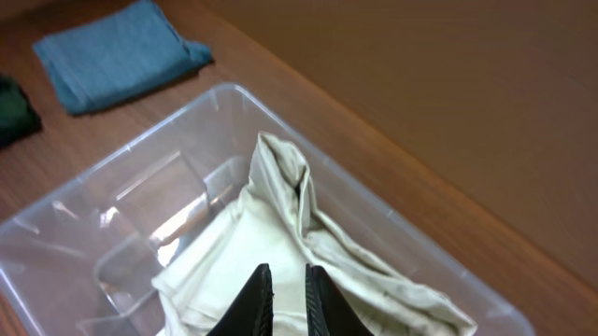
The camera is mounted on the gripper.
Could you estimate how far the point at [58, 63] is from the camera? I'd estimate 47 cm.
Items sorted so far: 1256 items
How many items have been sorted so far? 1256 items
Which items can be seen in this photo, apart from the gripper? Clear plastic bin, cream cloth, blue folded cloth, dark green item, brown surface
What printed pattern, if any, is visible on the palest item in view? None; it appears plain
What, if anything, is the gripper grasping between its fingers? The gripper does not appear to be grasping anything between its fingers.
